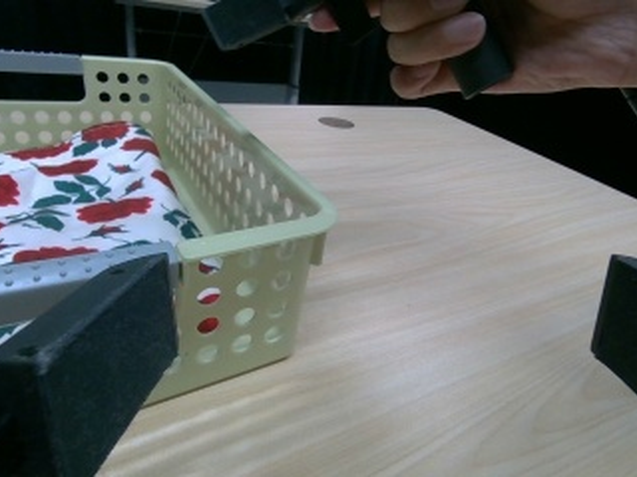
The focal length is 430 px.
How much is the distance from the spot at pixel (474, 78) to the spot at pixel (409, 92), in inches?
1.4 in
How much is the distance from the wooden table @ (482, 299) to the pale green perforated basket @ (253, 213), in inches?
6.2 in
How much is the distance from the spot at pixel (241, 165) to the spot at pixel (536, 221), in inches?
11.4 in
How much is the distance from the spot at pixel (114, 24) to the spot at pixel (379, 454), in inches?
82.0 in
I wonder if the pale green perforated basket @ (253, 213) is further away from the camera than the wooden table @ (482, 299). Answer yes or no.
No
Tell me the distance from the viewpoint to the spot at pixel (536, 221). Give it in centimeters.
39.5 cm
